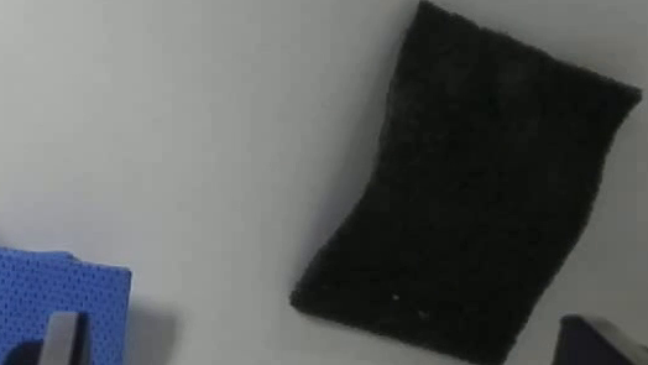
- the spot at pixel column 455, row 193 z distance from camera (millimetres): 413
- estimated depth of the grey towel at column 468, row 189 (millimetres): 414
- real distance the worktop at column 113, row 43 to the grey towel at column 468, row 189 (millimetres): 167
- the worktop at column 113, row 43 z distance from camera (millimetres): 356
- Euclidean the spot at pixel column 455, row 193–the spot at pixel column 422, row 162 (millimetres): 22
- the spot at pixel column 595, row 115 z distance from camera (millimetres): 425
